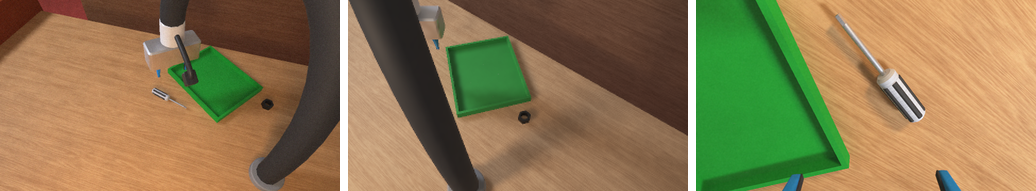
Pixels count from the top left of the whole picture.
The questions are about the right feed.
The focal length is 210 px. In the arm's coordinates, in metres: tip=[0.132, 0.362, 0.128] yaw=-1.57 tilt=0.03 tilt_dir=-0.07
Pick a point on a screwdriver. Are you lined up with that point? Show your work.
Screwdriver: at (889, 81)
Spot straight below the gripper: (866, 83)
Offset right in the image: about 0.022 m
Offset up in the image: about 0.014 m
Image right, in the arm's axes = (cos(yaw), sin(yaw)) = (cos(-1.57), sin(-1.57)) = (0.001, -1.000)
Image up, in the arm's axes = (-sin(yaw), cos(yaw)) = (1.000, 0.001)
Move = offset right * image right + offset up * image up = 0.022 * (0.001, -1.000) + 0.014 * (1.000, 0.001) = (0.014, -0.022) m
Goal = tip + move = (0.132, 0.362) + (0.014, -0.022) = (0.146, 0.340) m
Length of the move = sqrt(0.014^2 + (-0.022)^2) = 0.026 m
Lined up (within 0.02 m)? 0.026 >= 0.02, so no
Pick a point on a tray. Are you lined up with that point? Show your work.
Tray: at (757, 101)
Spot straight below the gripper: (866, 83)
Offset right in the image: about -0.121 m
Offset up in the image: about -0.016 m
Image right, in the arm's axes = (cos(yaw), sin(yaw)) = (cos(-1.57), sin(-1.57)) = (0.001, -1.000)
Image up, in the arm's axes = (-sin(yaw), cos(yaw)) = (1.000, 0.001)
Move = offset right * image right + offset up * image up = -0.121 * (0.001, -1.000) + (-0.016) * (1.000, 0.001) = (-0.016, 0.121) m
Goal = tip + move = (0.132, 0.362) + (-0.016, 0.121) = (0.116, 0.483) m
Length of the move = sqrt((-0.016)^2 + 0.121^2) = 0.122 m
Lined up (within 0.02 m)? 0.122 >= 0.02, so no
